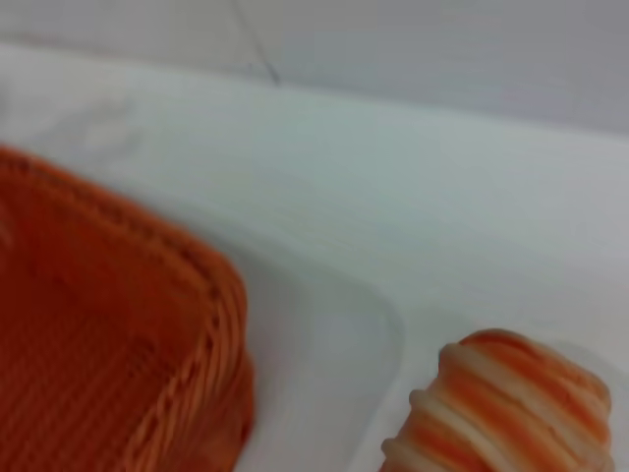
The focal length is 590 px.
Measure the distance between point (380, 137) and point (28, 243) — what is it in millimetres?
218

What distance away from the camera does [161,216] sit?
376 millimetres

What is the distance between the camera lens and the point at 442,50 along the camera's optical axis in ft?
0.980

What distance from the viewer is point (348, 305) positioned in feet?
0.941

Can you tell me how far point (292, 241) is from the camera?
32.2 centimetres

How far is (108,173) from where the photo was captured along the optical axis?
1.384 ft

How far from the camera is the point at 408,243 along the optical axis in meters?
0.293

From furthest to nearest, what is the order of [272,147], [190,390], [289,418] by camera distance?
[272,147], [289,418], [190,390]

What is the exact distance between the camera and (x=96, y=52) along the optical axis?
52.5cm

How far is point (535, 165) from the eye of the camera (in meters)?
0.288

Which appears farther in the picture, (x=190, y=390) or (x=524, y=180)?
(x=524, y=180)

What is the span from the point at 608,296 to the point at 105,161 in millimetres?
340

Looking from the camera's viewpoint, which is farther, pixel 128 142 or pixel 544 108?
pixel 128 142

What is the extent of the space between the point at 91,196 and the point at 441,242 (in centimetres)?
16.4

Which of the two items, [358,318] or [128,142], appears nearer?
[358,318]

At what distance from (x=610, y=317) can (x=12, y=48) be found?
23.54 inches

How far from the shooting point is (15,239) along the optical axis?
366 mm

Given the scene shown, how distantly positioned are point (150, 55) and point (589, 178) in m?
0.347

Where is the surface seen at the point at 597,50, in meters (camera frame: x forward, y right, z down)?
(0.252, 0.116, -0.078)

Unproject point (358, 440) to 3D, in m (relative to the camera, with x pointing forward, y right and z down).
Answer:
(0.251, 0.015, 0.085)

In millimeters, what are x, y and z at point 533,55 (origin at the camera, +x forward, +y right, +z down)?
(271, 96, -82)

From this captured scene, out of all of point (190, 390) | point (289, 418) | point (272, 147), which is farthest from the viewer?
point (272, 147)

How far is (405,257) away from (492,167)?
0.063 metres
